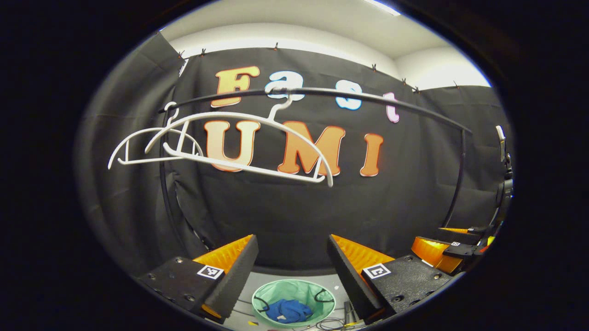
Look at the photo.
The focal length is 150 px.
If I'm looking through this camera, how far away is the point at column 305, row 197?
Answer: Around 31.9 inches.
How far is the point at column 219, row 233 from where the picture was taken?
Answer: Around 32.8 inches.
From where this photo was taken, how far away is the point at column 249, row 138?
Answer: Around 28.6 inches.
